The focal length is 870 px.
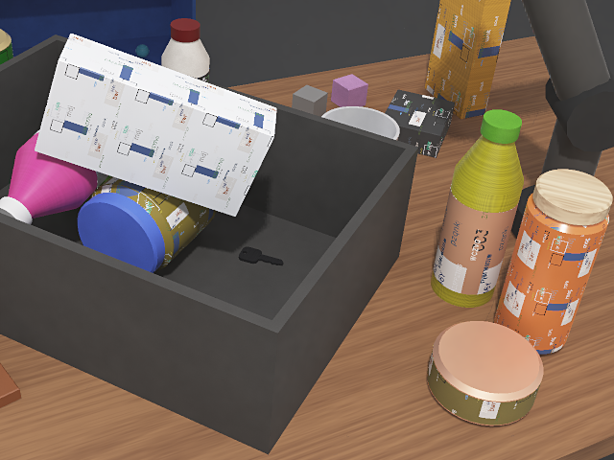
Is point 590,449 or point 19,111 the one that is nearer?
point 590,449

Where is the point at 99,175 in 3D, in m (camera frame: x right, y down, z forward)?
(-0.173, -0.045, 0.728)

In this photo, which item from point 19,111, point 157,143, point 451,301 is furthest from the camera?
point 19,111

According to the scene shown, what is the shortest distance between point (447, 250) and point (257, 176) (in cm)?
19.8

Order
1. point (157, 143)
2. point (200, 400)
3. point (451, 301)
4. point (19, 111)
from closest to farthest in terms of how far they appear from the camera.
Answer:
point (200, 400) → point (157, 143) → point (451, 301) → point (19, 111)

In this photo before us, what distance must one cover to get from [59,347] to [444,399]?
29.5 centimetres

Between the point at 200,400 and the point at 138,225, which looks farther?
the point at 138,225

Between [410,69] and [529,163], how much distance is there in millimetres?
236

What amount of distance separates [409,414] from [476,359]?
66 mm

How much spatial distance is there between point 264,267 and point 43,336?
0.20 meters

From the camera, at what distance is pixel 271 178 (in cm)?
82.0

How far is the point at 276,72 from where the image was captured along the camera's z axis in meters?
2.70

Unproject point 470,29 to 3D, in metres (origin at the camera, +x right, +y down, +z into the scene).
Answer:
(0.182, -0.223, 0.973)

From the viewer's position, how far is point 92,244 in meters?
0.74

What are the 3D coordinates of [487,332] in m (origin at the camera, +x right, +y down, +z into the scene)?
(0.143, 0.081, 0.690)

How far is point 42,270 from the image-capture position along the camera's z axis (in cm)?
62.5

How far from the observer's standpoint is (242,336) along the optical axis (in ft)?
1.86

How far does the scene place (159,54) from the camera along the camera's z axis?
8.928 ft

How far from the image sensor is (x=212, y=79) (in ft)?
8.65

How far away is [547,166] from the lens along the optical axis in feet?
2.65

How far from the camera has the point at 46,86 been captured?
85.6 cm

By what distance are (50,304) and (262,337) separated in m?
0.18

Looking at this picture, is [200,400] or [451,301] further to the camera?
[451,301]
